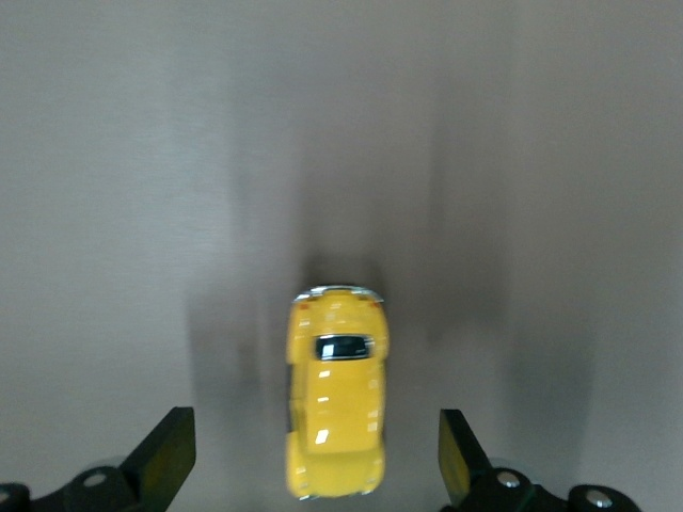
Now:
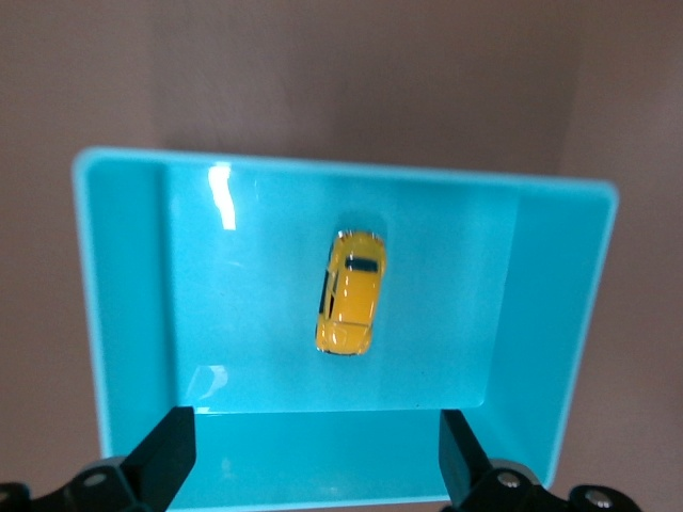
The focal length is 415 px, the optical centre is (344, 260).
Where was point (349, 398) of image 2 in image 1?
out of view
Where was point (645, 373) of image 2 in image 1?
out of view
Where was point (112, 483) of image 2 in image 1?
on the gripper
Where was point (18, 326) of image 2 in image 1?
out of view
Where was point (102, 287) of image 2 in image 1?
out of view
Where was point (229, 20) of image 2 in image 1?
[56, 447]
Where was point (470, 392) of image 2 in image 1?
out of view
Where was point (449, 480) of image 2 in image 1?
on the gripper
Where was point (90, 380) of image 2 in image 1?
out of view
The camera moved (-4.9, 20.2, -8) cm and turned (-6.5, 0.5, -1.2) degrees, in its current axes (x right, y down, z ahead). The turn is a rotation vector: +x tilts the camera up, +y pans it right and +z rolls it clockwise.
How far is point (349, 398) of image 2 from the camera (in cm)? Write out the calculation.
Same point in image 1: out of view, so can't triangulate
Depth by eye ≈ 33.6 cm
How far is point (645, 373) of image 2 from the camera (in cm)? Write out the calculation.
Same point in image 1: out of view, so can't triangulate
Depth by eye ≈ 36.8 cm
